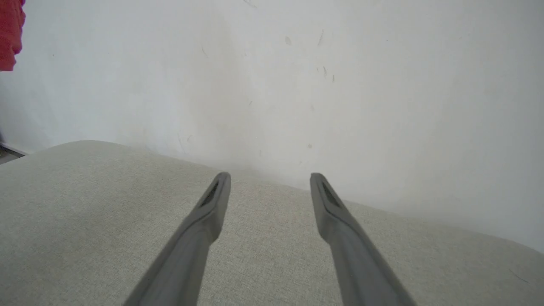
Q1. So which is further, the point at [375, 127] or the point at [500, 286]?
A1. point at [375, 127]

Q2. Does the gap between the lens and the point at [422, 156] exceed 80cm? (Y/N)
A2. N

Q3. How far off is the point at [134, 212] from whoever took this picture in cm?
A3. 29.7

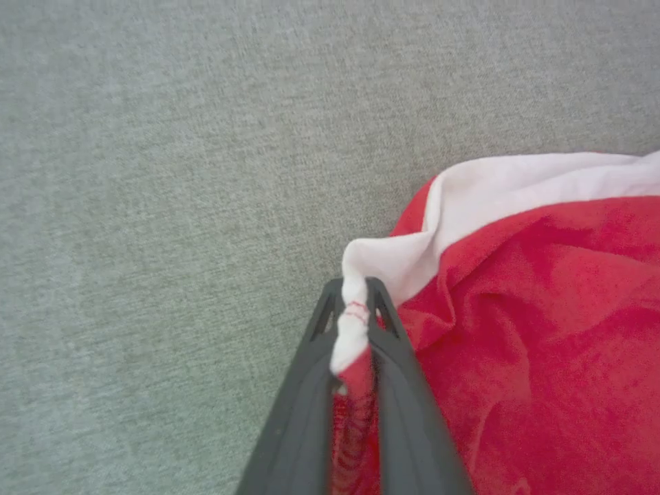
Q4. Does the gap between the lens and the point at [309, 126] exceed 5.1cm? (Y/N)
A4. Y

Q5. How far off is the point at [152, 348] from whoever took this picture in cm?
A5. 11.7

